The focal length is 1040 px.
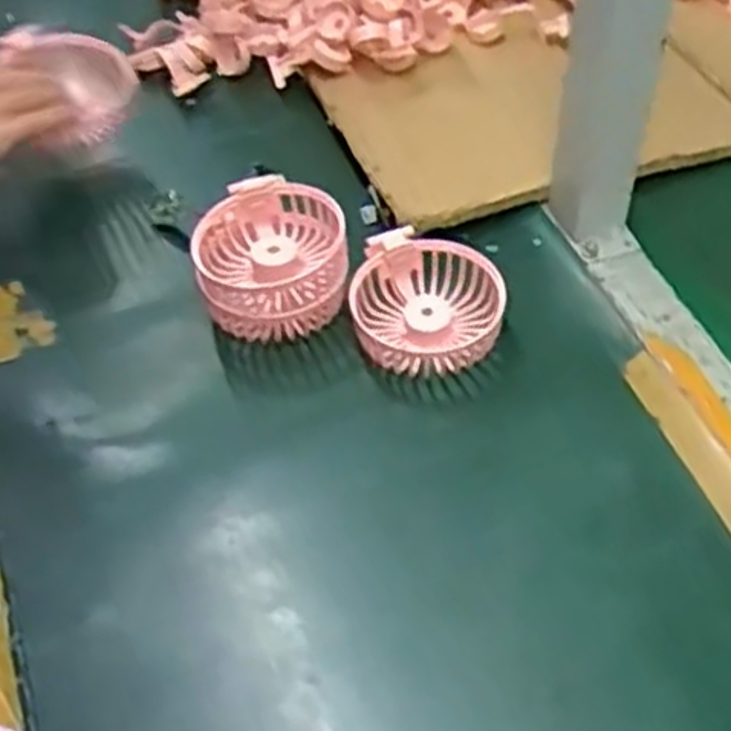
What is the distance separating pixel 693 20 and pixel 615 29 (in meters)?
0.297

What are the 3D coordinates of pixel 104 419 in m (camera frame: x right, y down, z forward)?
(-0.148, 0.031, 0.593)

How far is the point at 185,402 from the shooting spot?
1.965ft

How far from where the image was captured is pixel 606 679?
486 mm

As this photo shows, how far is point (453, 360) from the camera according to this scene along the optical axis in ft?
1.962

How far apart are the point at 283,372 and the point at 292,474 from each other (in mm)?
84

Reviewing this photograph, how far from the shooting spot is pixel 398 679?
19.35 inches

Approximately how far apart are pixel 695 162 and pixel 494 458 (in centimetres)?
28.8

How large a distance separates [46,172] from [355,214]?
0.686ft

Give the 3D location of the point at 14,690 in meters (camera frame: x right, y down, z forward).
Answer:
(-0.165, 0.153, 0.490)

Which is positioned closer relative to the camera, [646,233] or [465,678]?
[465,678]

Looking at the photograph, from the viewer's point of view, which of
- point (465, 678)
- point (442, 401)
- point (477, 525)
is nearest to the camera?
point (465, 678)

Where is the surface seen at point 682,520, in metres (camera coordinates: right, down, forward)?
(0.163, 0.080, 0.532)

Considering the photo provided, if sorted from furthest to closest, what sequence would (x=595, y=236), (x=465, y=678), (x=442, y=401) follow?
(x=595, y=236) → (x=442, y=401) → (x=465, y=678)

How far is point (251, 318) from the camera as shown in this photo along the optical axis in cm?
61.4

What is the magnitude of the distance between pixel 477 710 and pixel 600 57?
359 mm

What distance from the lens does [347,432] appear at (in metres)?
0.586

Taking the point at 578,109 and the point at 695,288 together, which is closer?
the point at 578,109

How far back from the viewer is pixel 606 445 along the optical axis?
0.566m

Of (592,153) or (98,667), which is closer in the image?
(98,667)

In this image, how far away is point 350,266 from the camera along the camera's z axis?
64.3 cm

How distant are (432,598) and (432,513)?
0.050m

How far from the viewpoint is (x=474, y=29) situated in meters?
0.795
